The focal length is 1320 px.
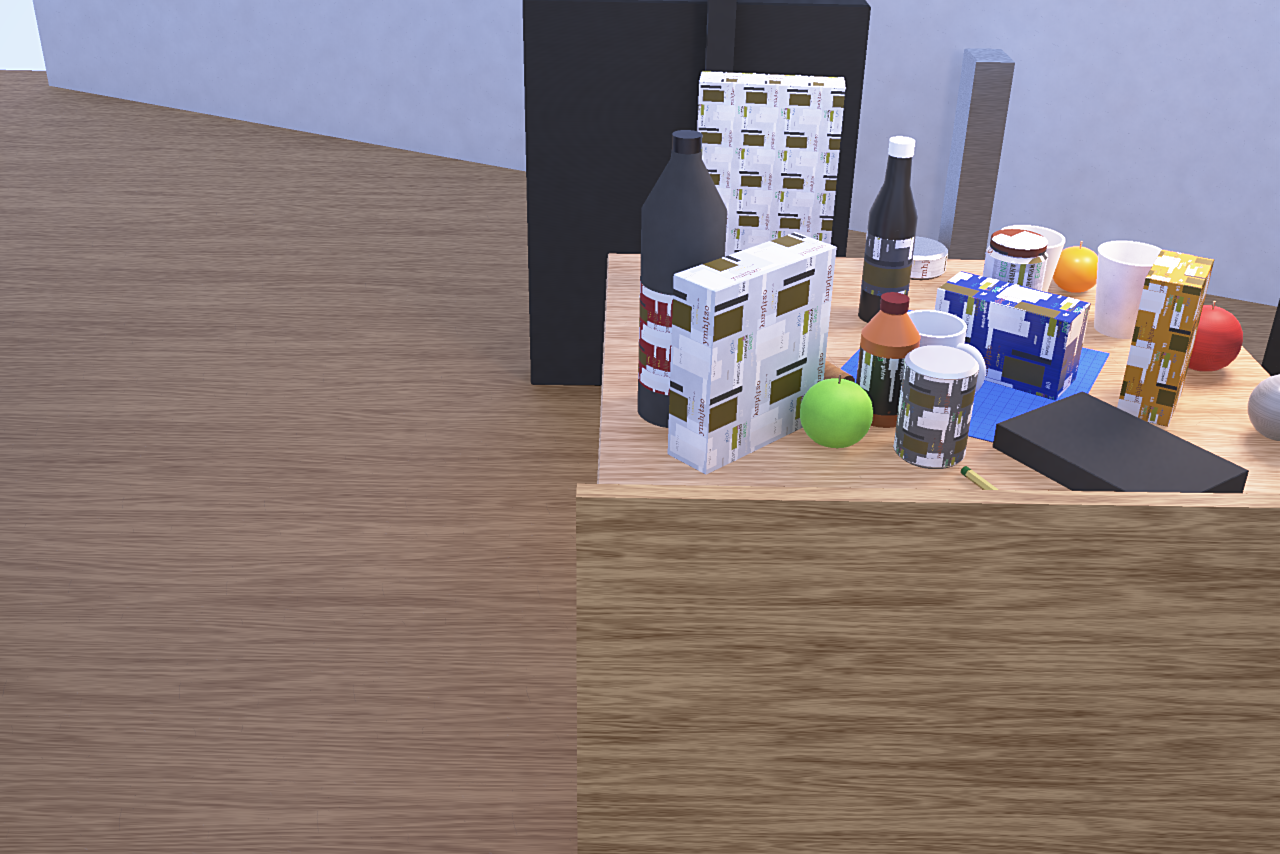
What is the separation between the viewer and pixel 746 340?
1.306 meters

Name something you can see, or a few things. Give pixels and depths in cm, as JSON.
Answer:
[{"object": "bottle", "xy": [890, 232], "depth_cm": 161.2}, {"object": "cup", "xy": [1121, 285], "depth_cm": 161.7}]

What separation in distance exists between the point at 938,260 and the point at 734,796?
35.71 inches

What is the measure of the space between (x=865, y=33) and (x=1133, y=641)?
2040mm

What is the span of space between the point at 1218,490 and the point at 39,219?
3.882 metres

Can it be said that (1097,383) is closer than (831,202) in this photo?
Yes

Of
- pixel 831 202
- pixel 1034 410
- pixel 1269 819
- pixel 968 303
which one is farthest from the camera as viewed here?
pixel 831 202

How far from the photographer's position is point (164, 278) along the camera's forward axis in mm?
3793

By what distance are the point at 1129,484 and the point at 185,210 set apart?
3670mm

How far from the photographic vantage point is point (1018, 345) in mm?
1498

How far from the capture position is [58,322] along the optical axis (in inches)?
138.35

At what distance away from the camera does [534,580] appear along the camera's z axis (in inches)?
99.47

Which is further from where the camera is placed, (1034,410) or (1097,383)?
(1097,383)

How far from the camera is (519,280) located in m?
3.833

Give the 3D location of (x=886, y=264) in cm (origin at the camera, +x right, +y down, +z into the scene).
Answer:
(30.5, -20.1, 163.2)

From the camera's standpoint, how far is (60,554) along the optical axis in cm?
257.1

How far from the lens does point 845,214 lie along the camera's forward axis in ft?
9.966

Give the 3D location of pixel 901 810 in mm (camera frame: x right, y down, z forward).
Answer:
(231, 339, 1167)
